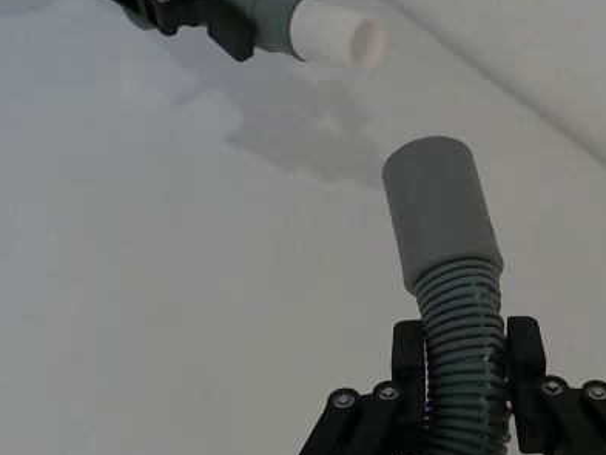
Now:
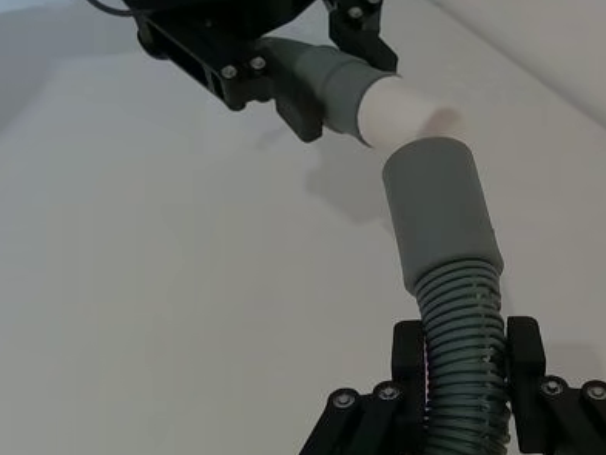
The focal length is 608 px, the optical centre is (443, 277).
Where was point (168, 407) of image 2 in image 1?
[82, 357]
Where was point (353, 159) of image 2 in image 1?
[283, 120]
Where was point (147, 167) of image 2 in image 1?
[66, 121]
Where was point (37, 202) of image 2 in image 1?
out of view
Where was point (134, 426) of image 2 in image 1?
[45, 375]
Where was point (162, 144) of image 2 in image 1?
[83, 98]
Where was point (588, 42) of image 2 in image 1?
[518, 15]
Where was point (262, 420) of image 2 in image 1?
[181, 369]
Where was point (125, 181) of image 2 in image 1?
[42, 134]
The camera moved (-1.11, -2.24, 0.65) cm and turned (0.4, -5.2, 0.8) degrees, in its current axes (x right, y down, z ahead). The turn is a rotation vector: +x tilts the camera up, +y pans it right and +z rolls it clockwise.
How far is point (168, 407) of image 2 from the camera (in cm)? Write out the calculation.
Match in image 1: (82, 357)
Lens distortion: small
Without the rotation = (82, 357) rotated by (-0.4, 5.2, -0.8) degrees = (154, 362)
Shift in y = 362 - 407 = -45 px
Pixels from centre = 362 - 277 = 85 px
Depth = (focal length * move down - pixels from centre * move ahead) / shift = (608 * (-2.24) - 85 * 0.65) / (-45) = (-1361.92 - 55.25) / (-45) = -1417.17 / (-45) = 31.5 cm
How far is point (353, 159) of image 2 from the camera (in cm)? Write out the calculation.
Match in image 1: (283, 120)
Lens distortion: small
Without the rotation = (283, 120) rotated by (-0.4, 5.2, -0.8) degrees = (339, 129)
Shift in y = 129 - 159 = -30 px
Pixels from centre = 129 - 277 = -148 px
Depth = (focal length * move down - pixels from centre * move ahead) / shift = (608 * (-2.24) - (-148) * 0.65) / (-30) = (-1361.92 - (-96.2)) / (-30) = -1265.72 / (-30) = 42.2 cm
